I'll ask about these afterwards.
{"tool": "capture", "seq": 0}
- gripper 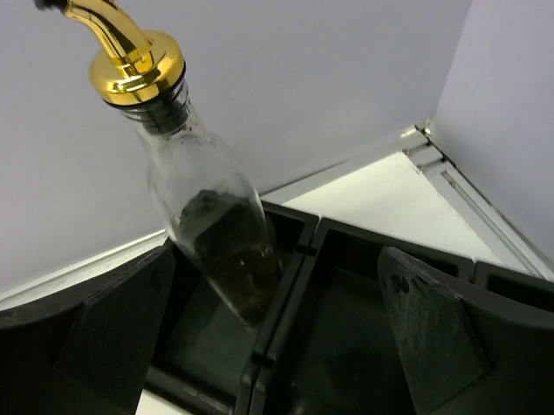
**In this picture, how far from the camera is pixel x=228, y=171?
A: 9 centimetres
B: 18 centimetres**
B

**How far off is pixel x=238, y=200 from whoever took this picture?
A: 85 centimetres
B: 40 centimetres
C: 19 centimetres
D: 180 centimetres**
C

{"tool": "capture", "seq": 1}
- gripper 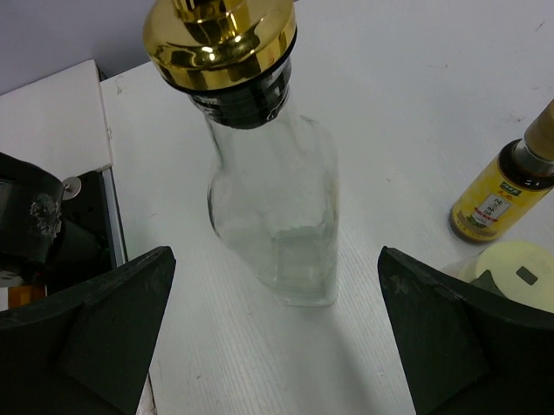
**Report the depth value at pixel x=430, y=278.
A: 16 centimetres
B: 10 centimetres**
B

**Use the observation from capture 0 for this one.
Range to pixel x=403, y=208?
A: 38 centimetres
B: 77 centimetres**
A

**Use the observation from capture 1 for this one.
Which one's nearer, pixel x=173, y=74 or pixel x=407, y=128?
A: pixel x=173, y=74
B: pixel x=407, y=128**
A

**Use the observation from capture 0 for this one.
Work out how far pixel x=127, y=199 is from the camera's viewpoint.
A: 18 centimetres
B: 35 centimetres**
B

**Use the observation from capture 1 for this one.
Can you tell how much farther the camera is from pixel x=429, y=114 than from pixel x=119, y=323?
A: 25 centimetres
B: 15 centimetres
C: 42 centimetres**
A

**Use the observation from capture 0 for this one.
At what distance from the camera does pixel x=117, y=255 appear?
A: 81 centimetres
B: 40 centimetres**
B

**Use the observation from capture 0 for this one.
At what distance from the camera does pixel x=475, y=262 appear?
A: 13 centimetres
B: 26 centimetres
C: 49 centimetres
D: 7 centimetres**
B

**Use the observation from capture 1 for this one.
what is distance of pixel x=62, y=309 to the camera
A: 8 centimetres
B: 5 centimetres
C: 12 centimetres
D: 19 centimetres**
A

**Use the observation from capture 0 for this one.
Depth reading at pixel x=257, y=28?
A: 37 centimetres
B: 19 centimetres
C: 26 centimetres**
C

